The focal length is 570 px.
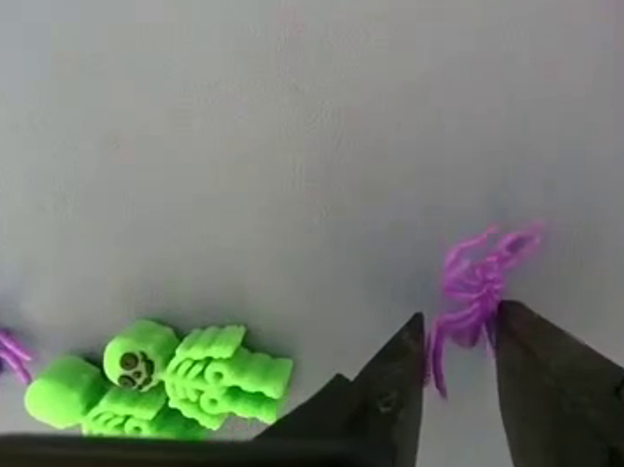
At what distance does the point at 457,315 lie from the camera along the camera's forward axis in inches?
4.28

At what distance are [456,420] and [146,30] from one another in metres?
0.10

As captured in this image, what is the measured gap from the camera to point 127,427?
11.8 centimetres

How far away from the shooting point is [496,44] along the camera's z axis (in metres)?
0.09

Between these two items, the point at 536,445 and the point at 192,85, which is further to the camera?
the point at 192,85

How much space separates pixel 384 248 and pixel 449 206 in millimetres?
15

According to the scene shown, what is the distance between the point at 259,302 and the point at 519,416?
55mm

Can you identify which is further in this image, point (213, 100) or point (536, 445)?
point (213, 100)

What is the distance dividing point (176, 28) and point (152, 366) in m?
0.06

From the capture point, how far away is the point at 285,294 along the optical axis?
0.12 m

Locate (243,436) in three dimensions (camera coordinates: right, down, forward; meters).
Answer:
(-0.014, 0.043, 0.125)

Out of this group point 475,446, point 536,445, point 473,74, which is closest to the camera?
point 536,445

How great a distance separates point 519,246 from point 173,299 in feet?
0.23

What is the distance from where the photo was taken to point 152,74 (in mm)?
108

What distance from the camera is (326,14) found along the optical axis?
99mm

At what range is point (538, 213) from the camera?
0.10m

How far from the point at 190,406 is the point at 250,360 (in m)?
0.01

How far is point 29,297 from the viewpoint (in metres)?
0.13

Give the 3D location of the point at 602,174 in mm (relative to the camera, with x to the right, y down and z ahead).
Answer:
(52, -11, 97)

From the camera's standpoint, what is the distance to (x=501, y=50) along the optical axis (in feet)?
0.31

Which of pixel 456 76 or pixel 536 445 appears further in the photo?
pixel 456 76

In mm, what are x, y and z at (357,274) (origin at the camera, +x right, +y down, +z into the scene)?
(9, 8, 111)

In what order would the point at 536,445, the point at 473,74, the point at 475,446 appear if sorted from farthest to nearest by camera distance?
the point at 475,446 → the point at 473,74 → the point at 536,445
